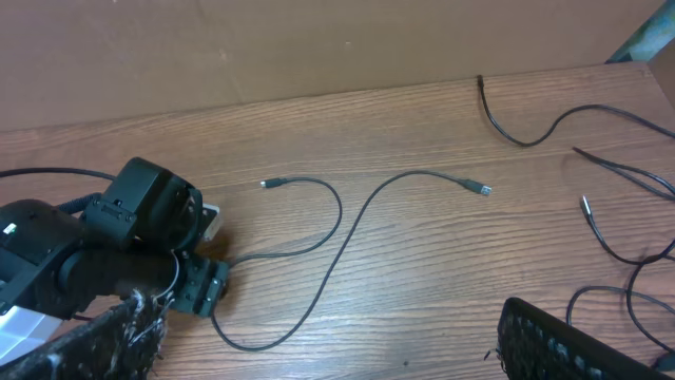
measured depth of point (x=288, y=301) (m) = 0.483
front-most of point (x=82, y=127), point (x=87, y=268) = point (x=87, y=268)
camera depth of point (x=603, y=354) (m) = 0.063
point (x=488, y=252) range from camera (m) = 0.496
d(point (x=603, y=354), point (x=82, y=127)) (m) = 0.773
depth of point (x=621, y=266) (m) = 0.479
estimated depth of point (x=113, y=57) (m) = 0.504
